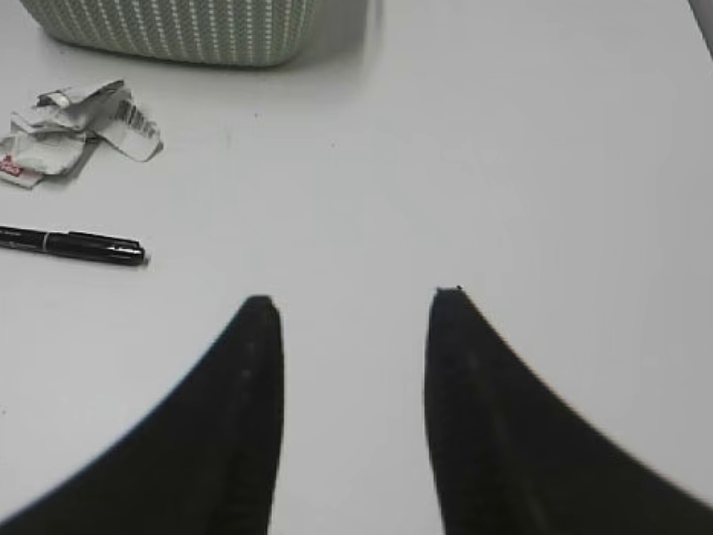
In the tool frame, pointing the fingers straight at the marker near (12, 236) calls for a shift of 17cm to the left and 10cm down.
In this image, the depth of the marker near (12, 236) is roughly 38cm.
